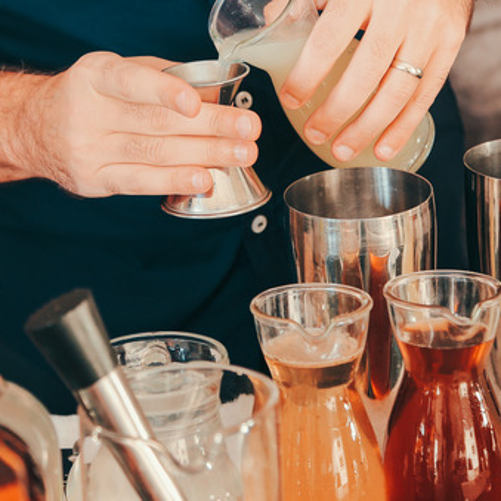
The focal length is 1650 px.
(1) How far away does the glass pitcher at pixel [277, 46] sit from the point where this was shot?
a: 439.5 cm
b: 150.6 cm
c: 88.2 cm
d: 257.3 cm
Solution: c: 88.2 cm
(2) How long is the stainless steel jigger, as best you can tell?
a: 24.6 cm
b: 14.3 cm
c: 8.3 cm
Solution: c: 8.3 cm
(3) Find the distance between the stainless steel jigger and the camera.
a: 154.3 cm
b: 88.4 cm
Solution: b: 88.4 cm
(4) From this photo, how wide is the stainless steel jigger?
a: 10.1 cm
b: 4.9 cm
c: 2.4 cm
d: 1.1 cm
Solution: b: 4.9 cm
